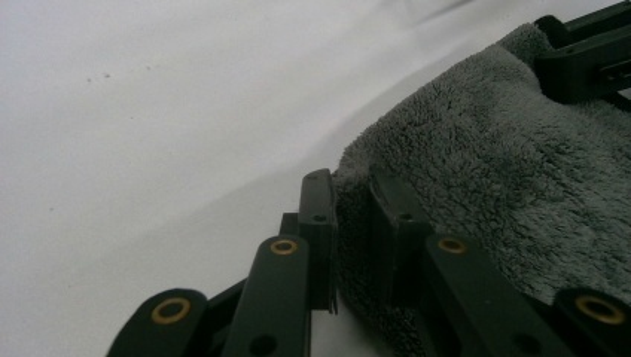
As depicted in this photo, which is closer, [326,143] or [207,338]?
[207,338]

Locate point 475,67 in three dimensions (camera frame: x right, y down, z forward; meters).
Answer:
(0.058, -0.040, 0.117)

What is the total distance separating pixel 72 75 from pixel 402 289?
0.137 metres

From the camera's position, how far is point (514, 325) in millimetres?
47

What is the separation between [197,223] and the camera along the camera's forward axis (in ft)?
0.350

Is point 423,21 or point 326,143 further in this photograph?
point 423,21

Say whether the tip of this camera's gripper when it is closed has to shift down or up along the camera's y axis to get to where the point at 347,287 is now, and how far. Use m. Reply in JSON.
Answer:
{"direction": "down", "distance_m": 0.023}

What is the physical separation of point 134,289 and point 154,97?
0.231 ft

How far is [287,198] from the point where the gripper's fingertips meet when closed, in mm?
20

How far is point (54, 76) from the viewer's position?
0.119m

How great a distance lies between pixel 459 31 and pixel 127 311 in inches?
7.68

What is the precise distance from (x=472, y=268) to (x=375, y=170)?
42 millimetres

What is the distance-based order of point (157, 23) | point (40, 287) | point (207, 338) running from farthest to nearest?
1. point (157, 23)
2. point (40, 287)
3. point (207, 338)

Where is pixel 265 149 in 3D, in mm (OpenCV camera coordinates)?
(-19, -11, 123)

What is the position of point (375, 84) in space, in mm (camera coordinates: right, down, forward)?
(27, -43, 147)

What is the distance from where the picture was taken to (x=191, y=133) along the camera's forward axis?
4.72 inches

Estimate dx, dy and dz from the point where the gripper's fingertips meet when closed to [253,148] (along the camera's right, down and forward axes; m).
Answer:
(-0.033, -0.019, 0.009)

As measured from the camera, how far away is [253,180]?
11.7 cm

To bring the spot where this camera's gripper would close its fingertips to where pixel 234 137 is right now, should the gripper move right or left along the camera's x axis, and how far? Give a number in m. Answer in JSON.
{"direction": "left", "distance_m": 0.040}

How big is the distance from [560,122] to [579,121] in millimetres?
12

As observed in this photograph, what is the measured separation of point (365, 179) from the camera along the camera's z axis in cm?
9.3

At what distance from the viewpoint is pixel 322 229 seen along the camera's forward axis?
0.234 ft

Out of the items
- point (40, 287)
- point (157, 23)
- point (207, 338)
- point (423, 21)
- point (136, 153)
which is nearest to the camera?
point (207, 338)

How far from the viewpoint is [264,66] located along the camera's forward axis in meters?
0.140

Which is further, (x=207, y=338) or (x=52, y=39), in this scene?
(x=52, y=39)

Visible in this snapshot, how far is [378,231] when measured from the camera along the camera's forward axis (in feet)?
0.266

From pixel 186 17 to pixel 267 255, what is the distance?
127 millimetres
